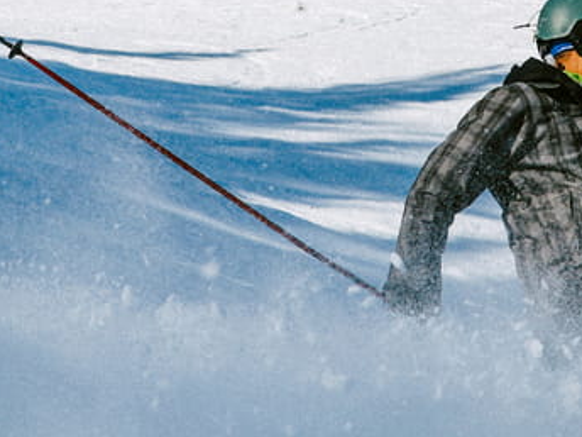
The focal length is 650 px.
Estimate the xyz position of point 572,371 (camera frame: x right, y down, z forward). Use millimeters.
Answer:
(890, 481, 2009)

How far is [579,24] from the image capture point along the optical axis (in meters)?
2.16

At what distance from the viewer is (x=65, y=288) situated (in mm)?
2212

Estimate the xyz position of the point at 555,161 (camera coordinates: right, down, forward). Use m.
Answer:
(0.86, -0.18, 2.02)

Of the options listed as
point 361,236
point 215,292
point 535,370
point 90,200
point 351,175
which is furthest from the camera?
point 351,175

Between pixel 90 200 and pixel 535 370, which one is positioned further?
pixel 90 200

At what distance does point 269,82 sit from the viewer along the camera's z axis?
8.57m

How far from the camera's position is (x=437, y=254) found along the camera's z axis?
2.00 meters

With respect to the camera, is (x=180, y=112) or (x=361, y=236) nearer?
(x=361, y=236)

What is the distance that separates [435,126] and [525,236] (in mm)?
4860

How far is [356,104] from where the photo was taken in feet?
24.9

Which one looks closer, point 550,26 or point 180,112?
point 550,26

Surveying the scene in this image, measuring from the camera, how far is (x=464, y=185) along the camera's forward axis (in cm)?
198

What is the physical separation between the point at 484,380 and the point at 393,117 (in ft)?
17.4

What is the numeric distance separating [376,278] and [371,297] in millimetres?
986

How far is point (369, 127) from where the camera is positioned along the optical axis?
6.79m

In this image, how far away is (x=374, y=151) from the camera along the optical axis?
615 cm

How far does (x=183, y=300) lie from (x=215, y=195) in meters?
1.94

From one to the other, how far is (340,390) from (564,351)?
73 centimetres

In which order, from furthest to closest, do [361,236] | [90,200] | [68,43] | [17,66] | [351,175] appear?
1. [68,43]
2. [17,66]
3. [351,175]
4. [361,236]
5. [90,200]

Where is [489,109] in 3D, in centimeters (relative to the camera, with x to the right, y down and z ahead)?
(64, -35, 202)

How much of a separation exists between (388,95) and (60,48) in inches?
187

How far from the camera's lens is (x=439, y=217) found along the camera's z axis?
78.0 inches
